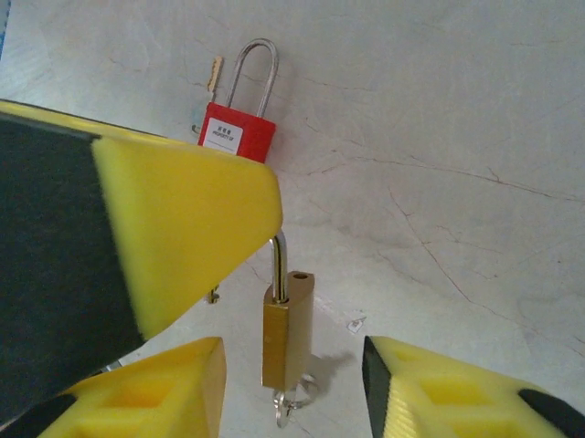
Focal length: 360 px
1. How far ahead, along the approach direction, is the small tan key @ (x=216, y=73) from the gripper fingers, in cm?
18.0 centimeters
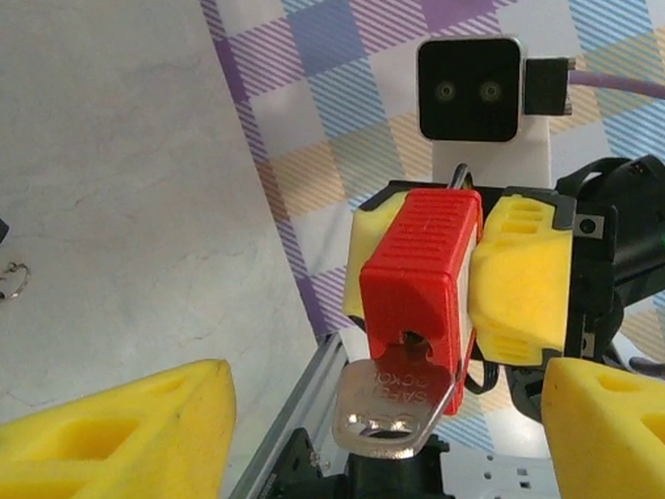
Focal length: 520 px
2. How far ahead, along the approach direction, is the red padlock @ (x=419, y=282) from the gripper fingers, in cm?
2.0 centimeters
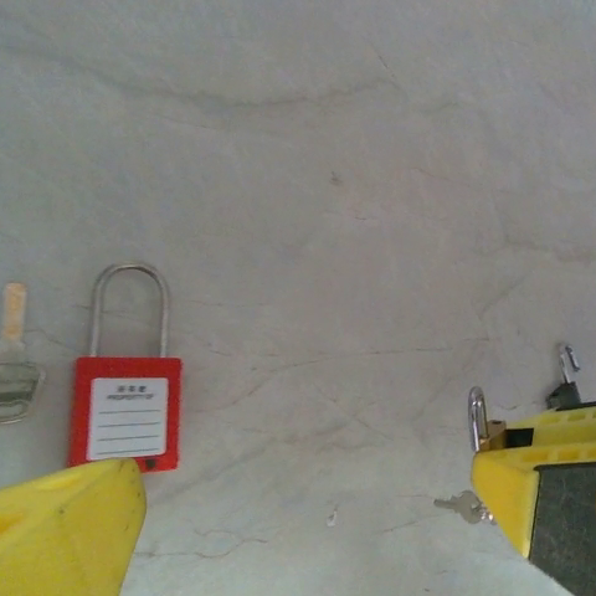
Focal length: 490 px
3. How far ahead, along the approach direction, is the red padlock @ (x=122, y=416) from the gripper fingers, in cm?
8.0 centimeters
